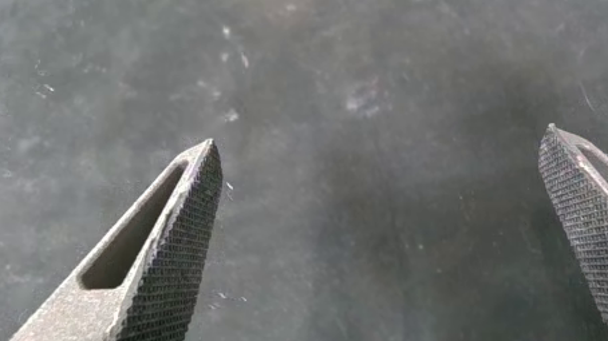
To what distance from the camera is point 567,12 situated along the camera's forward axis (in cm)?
22.3

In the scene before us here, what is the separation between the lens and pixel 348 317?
7.87 inches

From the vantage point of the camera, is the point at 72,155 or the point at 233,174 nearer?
the point at 233,174

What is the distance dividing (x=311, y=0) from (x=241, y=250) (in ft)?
0.51

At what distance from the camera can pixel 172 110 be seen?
0.860 ft

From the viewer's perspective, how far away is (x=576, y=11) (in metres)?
0.22

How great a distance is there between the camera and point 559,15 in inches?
8.80

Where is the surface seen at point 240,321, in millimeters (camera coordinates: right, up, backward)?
(-30, -72, -212)

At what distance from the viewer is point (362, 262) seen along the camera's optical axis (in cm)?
20.6

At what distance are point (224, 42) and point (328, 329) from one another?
0.18 meters

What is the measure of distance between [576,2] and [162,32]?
24.9cm

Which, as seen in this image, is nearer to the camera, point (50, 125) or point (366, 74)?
point (366, 74)

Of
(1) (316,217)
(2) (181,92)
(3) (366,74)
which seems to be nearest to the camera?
(1) (316,217)

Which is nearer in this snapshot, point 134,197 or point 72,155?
point 134,197

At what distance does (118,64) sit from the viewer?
0.28 metres

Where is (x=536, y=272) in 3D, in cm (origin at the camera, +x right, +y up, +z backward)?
(10.4, -4.6, -18.5)

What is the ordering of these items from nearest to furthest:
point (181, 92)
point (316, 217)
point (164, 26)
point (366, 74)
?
1. point (316, 217)
2. point (366, 74)
3. point (181, 92)
4. point (164, 26)

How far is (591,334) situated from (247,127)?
7.64 inches

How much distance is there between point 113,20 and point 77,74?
44 millimetres

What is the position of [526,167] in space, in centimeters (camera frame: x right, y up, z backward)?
(10.9, 0.1, -20.1)

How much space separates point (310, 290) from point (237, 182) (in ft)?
0.23

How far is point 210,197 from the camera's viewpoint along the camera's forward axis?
0.12m

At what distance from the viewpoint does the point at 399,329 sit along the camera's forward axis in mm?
193
